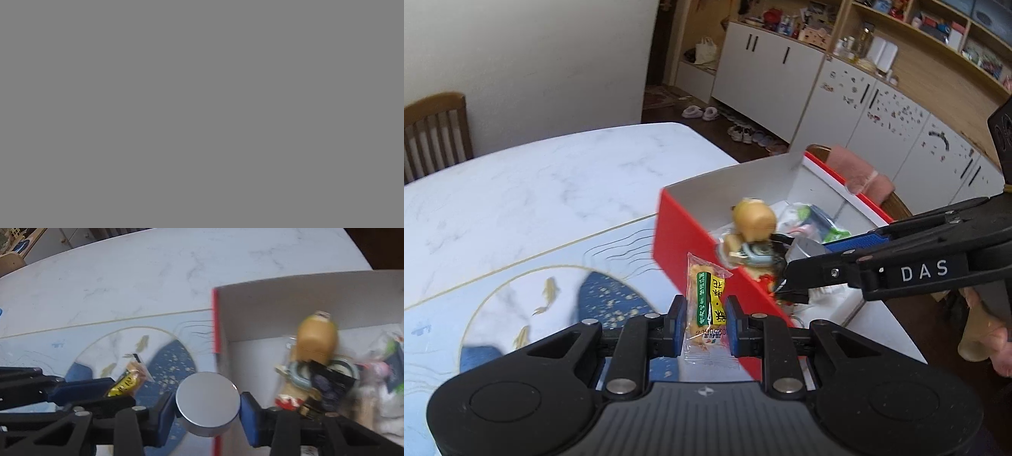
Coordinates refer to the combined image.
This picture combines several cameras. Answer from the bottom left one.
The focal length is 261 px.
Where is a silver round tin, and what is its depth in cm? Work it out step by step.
Position in the image: (207, 403)
Edges: (208, 371), (208, 437)
Size in the image = 437 − 371 = 66 px
True size ≈ 3.6 cm
Depth = focal length × true size / size in the image = 261 × 3.6 / 66 = 14.2 cm
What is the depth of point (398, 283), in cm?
27.0
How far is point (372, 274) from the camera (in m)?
0.27
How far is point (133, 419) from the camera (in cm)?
8.7
